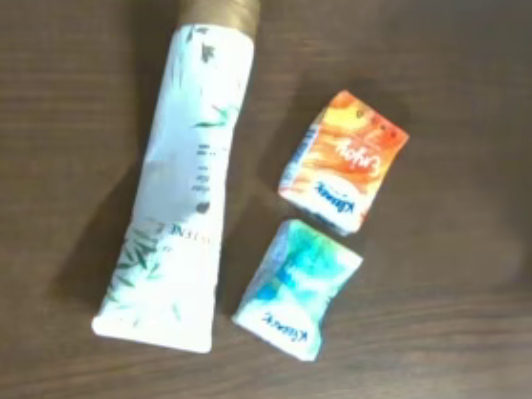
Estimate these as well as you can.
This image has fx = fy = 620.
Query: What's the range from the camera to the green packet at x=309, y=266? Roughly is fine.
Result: 37 cm.
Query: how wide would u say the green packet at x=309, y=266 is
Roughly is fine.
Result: 5 cm.
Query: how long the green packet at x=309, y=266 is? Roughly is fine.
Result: 7 cm.
